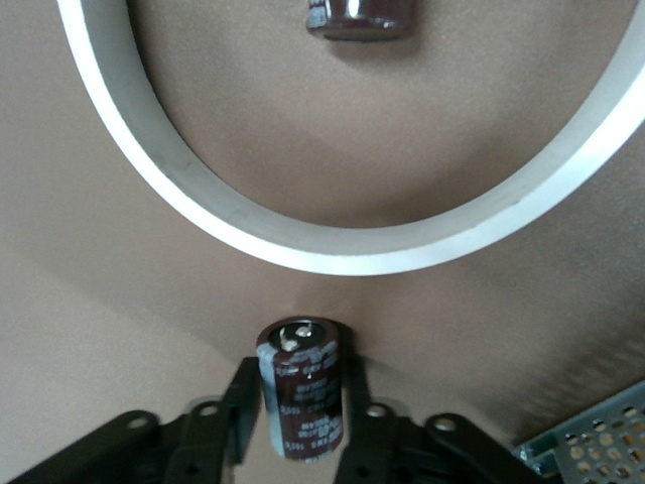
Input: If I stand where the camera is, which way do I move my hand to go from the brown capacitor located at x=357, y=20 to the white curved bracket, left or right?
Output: Left.
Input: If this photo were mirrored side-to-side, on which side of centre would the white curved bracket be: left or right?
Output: Right.
